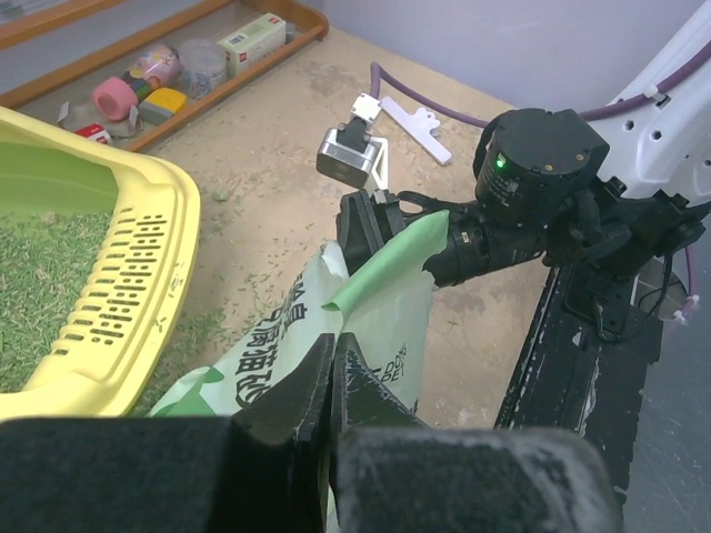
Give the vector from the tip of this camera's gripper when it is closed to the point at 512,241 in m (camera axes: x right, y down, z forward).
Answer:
(0.116, -0.045, 0.158)

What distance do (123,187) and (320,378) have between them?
361 mm

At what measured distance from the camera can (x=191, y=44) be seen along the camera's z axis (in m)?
0.578

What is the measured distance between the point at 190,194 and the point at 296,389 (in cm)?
34.6

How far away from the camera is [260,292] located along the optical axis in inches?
17.48

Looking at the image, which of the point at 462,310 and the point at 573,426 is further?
the point at 462,310

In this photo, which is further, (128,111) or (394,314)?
(128,111)

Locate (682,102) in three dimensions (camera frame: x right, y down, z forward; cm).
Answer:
(20.0, -10.4, 26.6)

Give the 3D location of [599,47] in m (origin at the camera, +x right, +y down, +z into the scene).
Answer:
(0.348, -0.326, 0.623)

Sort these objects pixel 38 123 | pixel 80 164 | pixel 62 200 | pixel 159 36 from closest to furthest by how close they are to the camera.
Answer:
pixel 38 123 → pixel 80 164 → pixel 62 200 → pixel 159 36

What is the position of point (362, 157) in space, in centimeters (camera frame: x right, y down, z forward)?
(0.1, -8.1, 31.1)

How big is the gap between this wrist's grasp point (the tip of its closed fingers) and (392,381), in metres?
0.041

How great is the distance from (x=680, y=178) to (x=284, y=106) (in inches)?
19.09

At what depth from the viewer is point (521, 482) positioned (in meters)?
0.030

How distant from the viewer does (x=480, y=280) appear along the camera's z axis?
49.5cm

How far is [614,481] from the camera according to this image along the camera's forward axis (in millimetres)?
380

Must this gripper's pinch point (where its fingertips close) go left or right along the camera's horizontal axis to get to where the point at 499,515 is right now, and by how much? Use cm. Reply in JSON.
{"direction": "right", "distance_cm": 1.8}

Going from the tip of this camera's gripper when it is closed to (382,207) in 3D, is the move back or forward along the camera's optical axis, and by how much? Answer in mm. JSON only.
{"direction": "forward", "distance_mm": 135}

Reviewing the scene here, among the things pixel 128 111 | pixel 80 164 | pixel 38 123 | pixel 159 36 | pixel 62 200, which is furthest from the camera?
pixel 159 36

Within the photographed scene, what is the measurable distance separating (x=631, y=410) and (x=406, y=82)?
1.822 feet

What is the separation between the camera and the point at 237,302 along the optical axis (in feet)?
1.425

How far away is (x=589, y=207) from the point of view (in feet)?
0.972

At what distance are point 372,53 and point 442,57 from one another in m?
0.122

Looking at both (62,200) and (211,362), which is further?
(62,200)

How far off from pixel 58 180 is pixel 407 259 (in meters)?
0.425

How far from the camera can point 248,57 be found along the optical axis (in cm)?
60.4

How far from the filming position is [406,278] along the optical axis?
179mm
